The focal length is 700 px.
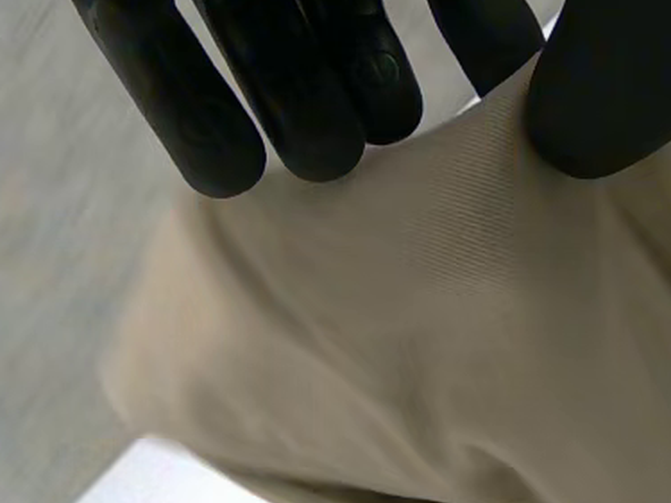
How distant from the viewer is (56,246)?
0.52 metres

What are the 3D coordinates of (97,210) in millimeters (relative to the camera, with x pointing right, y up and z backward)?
(-169, 30, -518)

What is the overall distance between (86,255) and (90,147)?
0.259 feet

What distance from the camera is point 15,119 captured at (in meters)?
0.48

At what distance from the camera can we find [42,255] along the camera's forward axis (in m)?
0.52

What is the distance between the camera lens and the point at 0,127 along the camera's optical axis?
479mm

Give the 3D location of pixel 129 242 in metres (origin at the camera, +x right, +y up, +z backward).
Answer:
(-0.150, 0.008, -0.532)

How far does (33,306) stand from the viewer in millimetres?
526

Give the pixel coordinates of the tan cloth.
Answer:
(543, 342)

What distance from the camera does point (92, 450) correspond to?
1.892ft

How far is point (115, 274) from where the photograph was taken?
0.54 m

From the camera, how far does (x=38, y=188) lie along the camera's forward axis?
0.50 m
